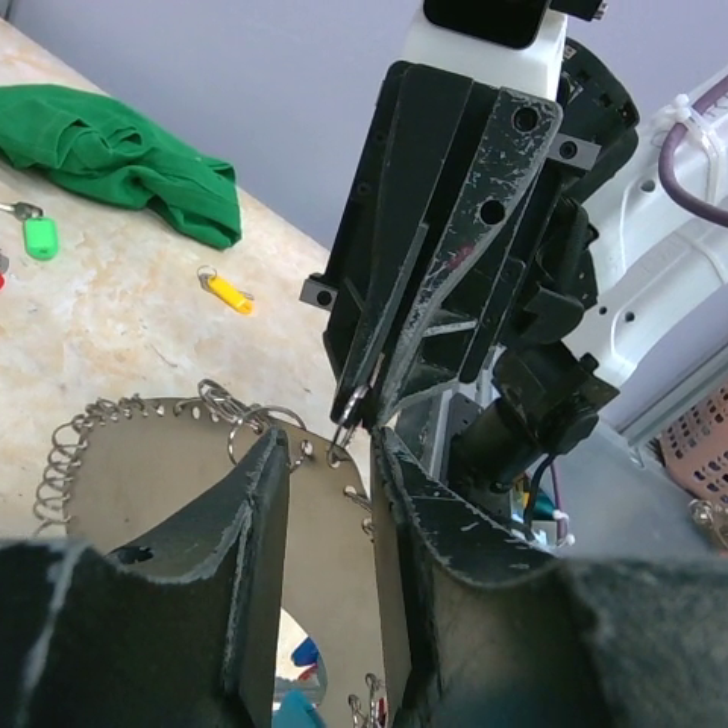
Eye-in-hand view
### Turning the photo upside down by spinning it 180 degrees, on which side would the green key seen at 37,235 appear, left or right?
right

### If the photo were cut vertically halfway between the green key seen at 37,235 and the yellow key seen at 225,291, would the green key seen at 37,235 be on the left or right piece?
left

